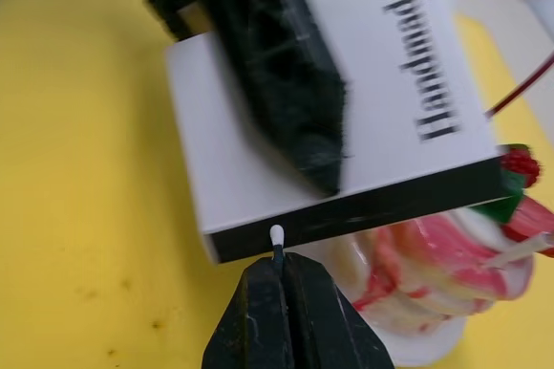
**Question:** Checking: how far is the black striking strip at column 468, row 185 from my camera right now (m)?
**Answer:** Estimated at 0.095 metres.

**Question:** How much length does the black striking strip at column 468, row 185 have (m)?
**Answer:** Estimated 0.079 metres.

